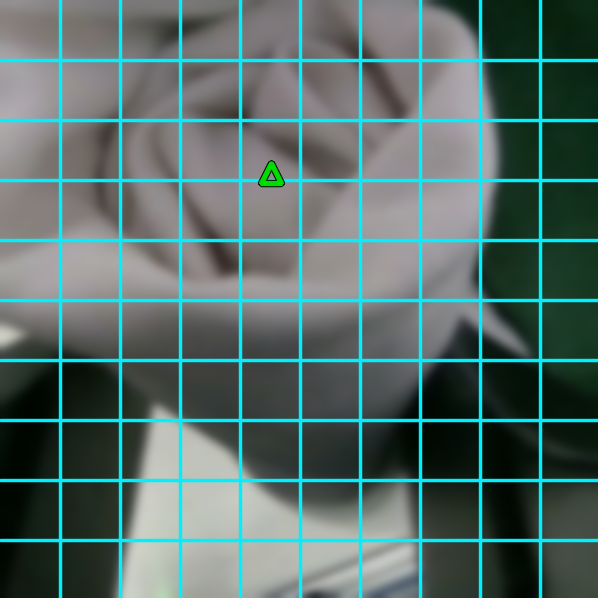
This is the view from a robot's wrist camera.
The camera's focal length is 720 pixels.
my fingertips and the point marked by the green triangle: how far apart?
2 inches
